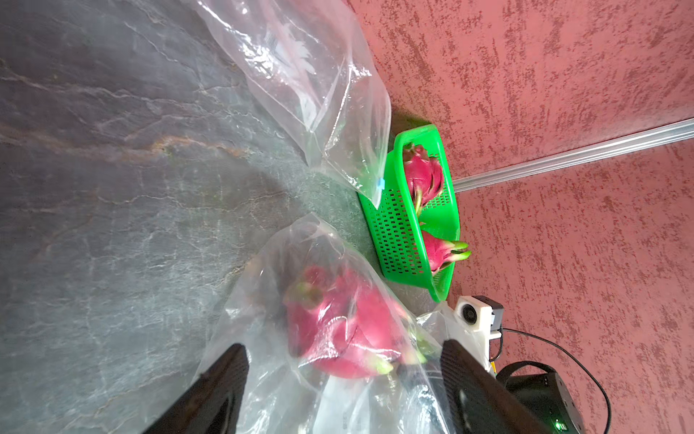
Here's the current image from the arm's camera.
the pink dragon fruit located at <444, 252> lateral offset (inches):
7.1 right
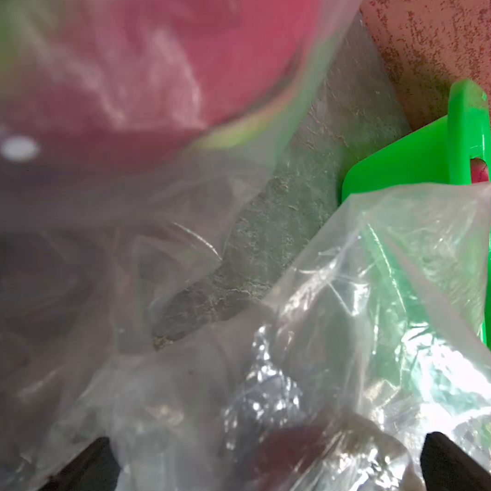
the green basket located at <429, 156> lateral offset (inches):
4.0 right
